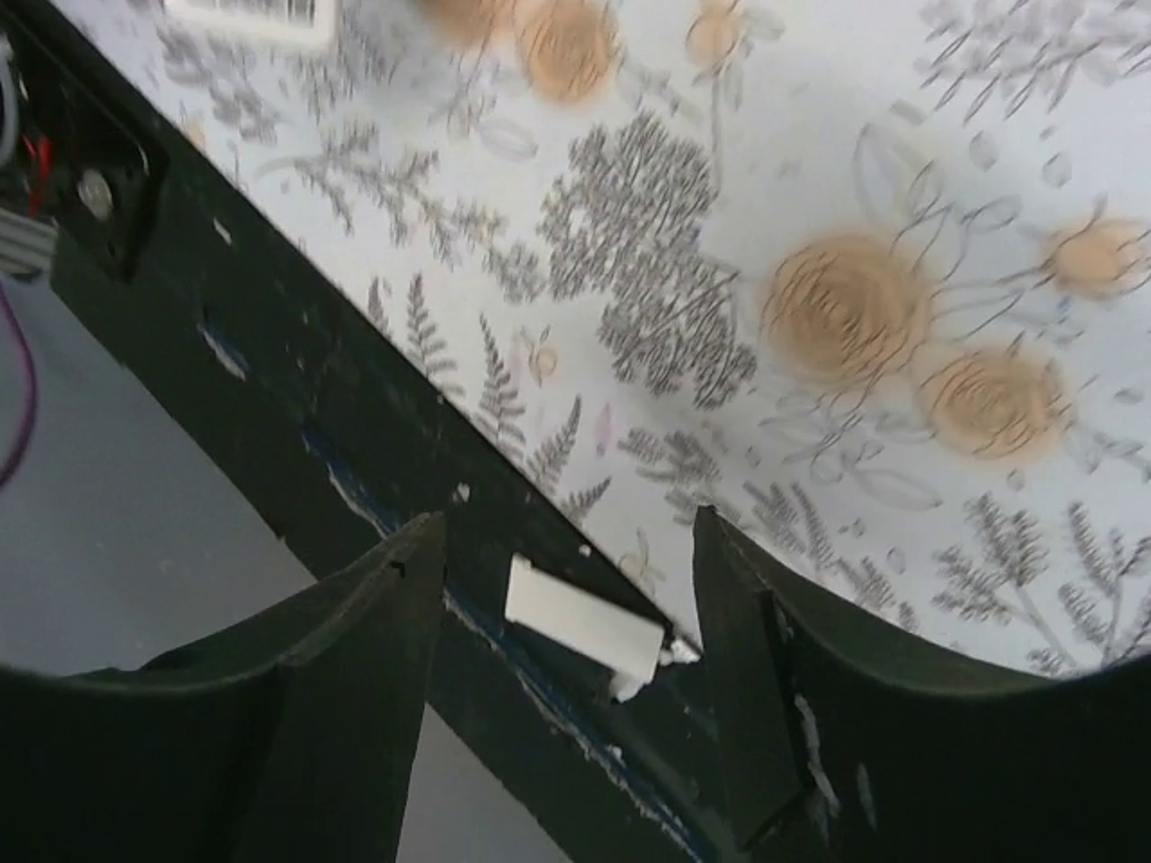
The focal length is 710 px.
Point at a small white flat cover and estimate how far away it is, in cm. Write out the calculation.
Location: (581, 628)
Endpoints: (509, 584), (658, 659)
Size in pixels = √((658 − 509)² + (659 − 584)²) = 167 px
True size ≈ 6.1 cm
Distance = focal length × true size ÷ size in pixels = 710 × 6.1 ÷ 167 = 25.9 cm
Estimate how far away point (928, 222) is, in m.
0.167
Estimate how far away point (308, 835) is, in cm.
7.4
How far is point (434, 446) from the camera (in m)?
0.266
